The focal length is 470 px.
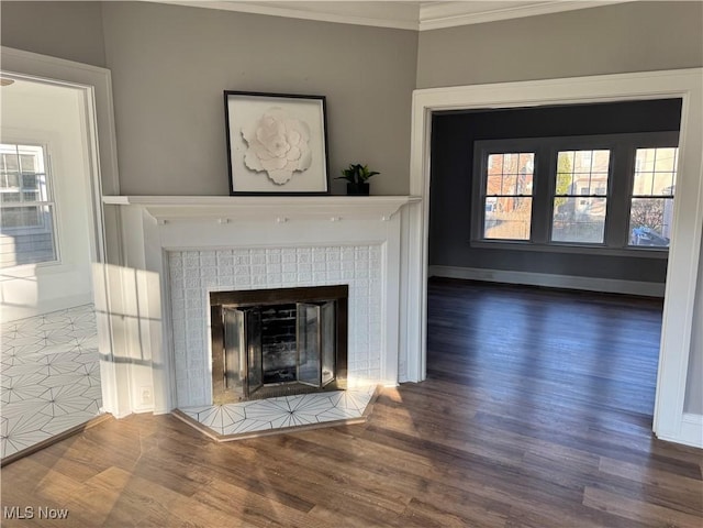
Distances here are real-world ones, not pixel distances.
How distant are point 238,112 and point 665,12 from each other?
256 centimetres

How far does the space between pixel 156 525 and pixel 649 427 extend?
9.51 ft

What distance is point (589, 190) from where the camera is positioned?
267 inches

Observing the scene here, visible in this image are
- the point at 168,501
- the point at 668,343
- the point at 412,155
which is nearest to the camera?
the point at 168,501

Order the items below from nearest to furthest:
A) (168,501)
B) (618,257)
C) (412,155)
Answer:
(168,501)
(412,155)
(618,257)

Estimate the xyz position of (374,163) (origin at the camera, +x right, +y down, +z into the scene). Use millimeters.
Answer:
(161, -721, 3404)

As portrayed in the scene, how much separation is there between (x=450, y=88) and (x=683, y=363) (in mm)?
2252

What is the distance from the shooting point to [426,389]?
140 inches

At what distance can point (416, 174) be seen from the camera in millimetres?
3455

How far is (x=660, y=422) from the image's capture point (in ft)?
9.49

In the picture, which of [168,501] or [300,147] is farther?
[300,147]

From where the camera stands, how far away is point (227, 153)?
306cm

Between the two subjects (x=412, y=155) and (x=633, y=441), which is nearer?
(x=633, y=441)

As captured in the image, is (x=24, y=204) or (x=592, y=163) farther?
(x=592, y=163)

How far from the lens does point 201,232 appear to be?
9.92 ft

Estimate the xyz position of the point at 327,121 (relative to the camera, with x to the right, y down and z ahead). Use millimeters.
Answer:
(-162, -977, 3262)

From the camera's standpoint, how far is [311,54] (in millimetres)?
3186

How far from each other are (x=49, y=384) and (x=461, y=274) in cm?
590

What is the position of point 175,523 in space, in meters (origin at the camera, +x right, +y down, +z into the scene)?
(-0.80, 1.17, 2.15)

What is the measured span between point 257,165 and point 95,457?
6.42 feet

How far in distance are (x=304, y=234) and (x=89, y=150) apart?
1395 millimetres

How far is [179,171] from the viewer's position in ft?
9.97

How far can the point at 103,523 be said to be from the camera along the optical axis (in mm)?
2139
